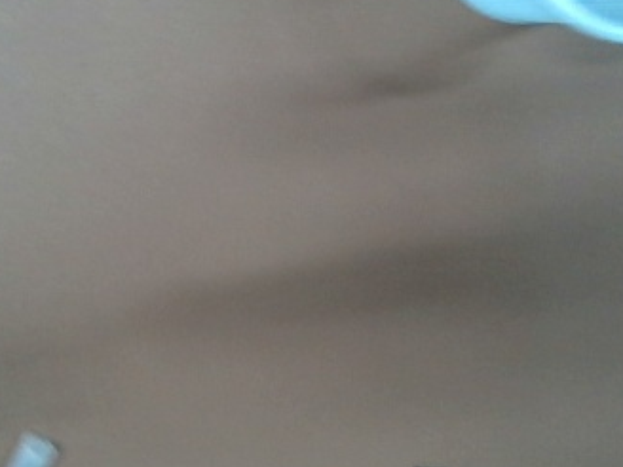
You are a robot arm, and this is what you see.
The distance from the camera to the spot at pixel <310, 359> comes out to 346 mm.
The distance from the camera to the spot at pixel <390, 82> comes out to 313 mm.
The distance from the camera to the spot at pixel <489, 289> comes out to 344 mm.
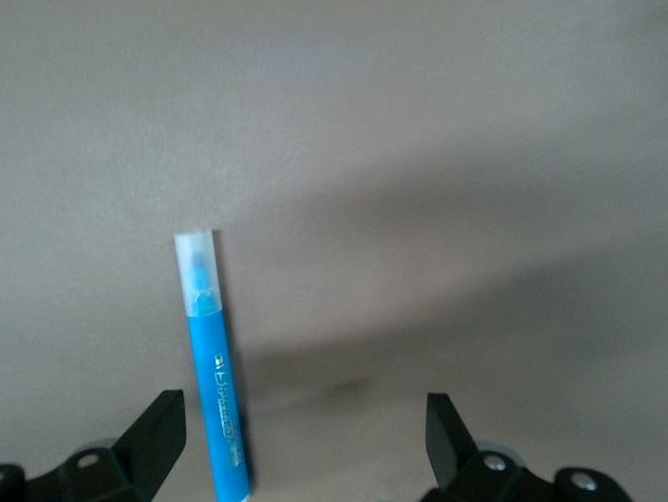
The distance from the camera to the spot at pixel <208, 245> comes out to 181 mm.
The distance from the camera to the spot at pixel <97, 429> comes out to 201 mm.
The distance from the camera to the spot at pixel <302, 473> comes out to 201 mm.
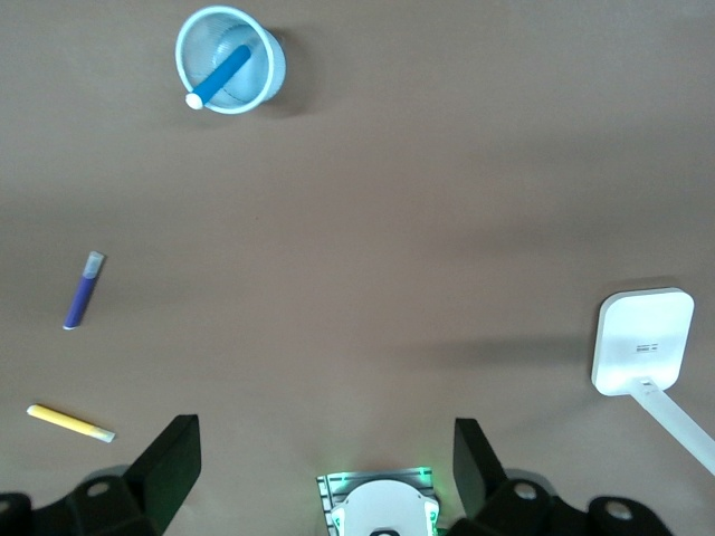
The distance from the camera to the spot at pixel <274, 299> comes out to 604 mm.
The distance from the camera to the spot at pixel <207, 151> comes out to 522 mm.
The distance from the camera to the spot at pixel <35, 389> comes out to 672 mm.
